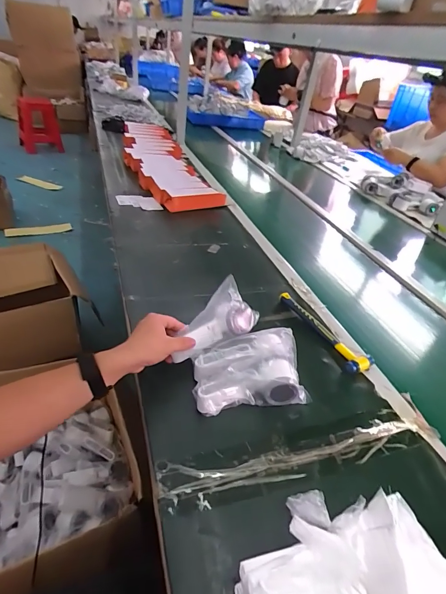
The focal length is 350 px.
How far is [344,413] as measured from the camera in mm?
570

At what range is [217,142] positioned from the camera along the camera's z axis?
2232mm

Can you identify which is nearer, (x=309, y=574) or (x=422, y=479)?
(x=309, y=574)

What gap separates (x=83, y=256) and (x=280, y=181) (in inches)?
52.62

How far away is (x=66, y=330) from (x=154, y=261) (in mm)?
551

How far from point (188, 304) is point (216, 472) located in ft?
1.288

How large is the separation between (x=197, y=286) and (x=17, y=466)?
0.713m

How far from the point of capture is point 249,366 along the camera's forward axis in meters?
0.569

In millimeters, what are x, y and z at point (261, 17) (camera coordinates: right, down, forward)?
(100, -730, 915)

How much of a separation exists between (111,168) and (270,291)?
34.87 inches

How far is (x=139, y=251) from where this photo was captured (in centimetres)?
88.3

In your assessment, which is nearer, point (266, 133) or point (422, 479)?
point (422, 479)

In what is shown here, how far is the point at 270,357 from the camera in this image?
576 mm

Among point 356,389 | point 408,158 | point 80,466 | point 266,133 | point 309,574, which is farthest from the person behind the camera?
point 266,133

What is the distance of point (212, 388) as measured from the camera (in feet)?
1.738

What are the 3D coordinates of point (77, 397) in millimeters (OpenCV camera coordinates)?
(-194, 134, 469)

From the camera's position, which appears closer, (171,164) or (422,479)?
(422,479)

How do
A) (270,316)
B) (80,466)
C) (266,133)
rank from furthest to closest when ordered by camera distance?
(266,133) > (80,466) > (270,316)

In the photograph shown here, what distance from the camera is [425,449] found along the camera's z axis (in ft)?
1.700

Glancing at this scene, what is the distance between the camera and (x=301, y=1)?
88.3 cm

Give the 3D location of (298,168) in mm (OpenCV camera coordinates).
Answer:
(430, -735, 2001)

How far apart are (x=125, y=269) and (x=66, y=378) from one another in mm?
410

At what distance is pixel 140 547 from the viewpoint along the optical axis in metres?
0.648
